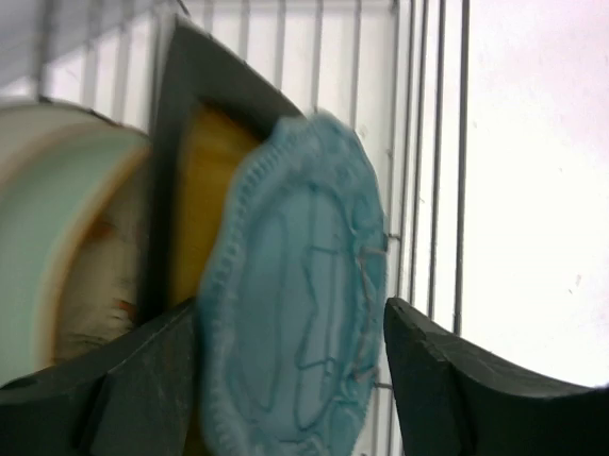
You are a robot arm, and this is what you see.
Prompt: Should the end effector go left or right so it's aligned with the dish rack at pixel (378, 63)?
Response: Right, that's it.

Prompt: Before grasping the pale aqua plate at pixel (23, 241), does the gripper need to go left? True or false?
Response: true

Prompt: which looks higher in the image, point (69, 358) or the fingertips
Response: In the image, the fingertips appear higher than point (69, 358).

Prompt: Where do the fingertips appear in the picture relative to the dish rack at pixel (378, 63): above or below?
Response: In the picture, the fingertips are below the dish rack at pixel (378, 63).

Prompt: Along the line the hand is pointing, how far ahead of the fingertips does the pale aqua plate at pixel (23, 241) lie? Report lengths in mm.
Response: About 31 mm, forward only.

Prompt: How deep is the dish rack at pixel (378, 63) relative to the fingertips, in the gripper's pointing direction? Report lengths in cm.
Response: Approx. 25.3 cm.

